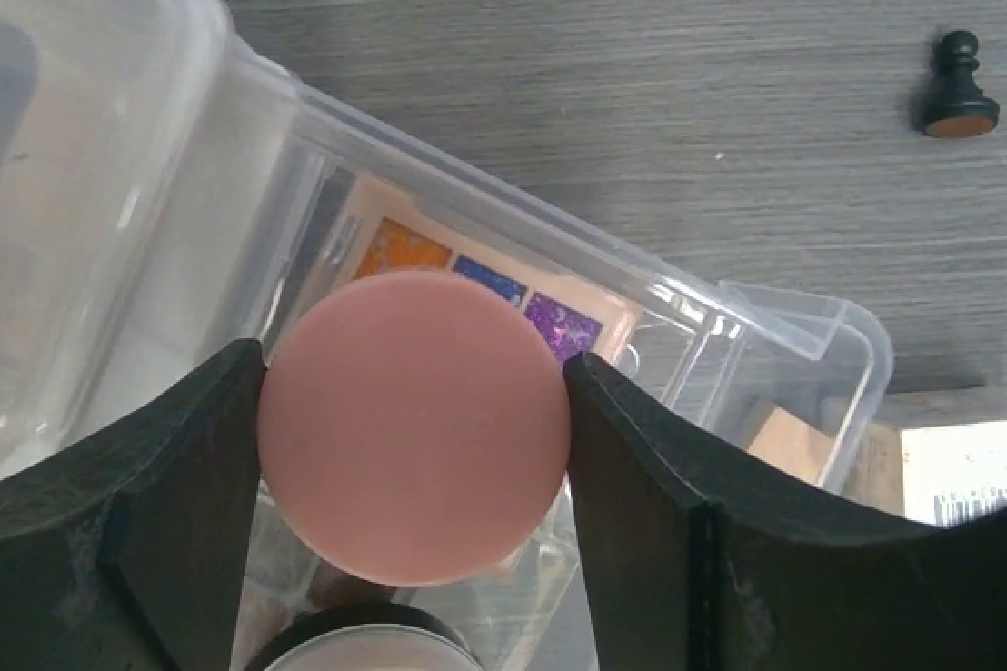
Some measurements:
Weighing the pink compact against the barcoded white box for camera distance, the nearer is the pink compact.
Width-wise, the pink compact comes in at 5.3 cm.
